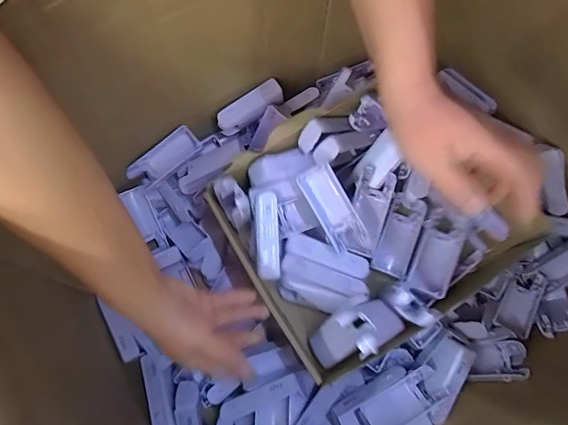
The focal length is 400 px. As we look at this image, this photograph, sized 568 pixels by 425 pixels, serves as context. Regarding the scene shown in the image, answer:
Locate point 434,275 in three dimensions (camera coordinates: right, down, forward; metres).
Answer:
(0.185, 0.078, 0.510)

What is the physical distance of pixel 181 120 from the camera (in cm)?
58.6

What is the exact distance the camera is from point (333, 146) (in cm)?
50.2

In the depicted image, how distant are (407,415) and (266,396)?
0.172m

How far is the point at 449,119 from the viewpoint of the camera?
1.001ft

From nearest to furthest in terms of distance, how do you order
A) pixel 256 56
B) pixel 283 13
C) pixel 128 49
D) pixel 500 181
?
pixel 500 181, pixel 128 49, pixel 283 13, pixel 256 56

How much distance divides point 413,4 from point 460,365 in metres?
0.435

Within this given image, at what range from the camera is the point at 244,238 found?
1.792ft

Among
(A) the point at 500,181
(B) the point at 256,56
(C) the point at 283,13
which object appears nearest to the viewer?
(A) the point at 500,181

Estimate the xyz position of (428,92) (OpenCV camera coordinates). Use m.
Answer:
(0.111, -0.092, 0.311)

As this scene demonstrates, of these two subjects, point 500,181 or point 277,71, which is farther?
point 277,71

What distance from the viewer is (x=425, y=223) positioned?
52.3cm

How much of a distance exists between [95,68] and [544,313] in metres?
0.663

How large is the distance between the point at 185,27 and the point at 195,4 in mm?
33

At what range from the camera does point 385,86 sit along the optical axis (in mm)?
335

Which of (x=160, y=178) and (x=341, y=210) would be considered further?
(x=160, y=178)

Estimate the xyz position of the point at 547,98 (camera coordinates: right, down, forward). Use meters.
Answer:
(0.390, -0.170, 0.602)

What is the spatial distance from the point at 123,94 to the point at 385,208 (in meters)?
0.360

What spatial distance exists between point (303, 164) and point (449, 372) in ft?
1.055

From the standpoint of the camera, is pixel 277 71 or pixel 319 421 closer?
pixel 319 421

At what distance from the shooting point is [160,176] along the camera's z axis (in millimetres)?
594

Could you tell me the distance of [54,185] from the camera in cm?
28.7

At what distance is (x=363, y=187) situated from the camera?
521 millimetres
